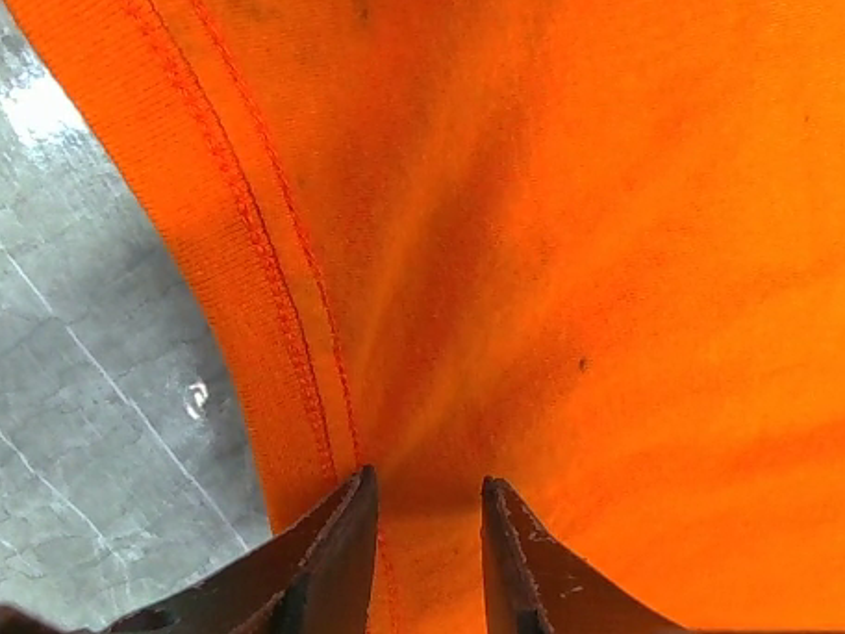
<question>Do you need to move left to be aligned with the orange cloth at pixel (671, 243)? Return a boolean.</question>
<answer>false</answer>
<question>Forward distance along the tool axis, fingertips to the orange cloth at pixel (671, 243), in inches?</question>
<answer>Around 1.5 in to go.</answer>
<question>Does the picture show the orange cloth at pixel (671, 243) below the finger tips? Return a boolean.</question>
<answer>False.</answer>
